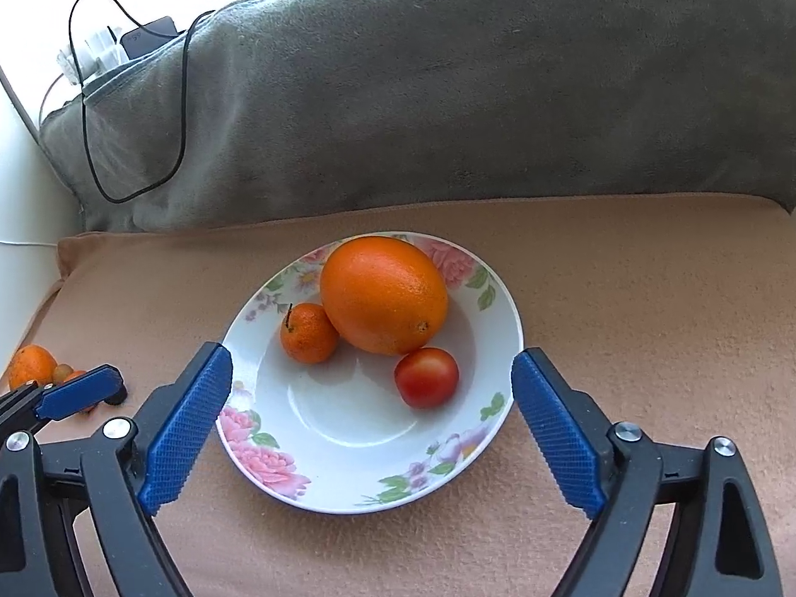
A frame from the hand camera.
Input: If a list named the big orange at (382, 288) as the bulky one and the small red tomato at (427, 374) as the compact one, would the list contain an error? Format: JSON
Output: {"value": "no"}
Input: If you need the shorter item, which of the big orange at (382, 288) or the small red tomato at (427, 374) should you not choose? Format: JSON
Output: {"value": "the big orange"}
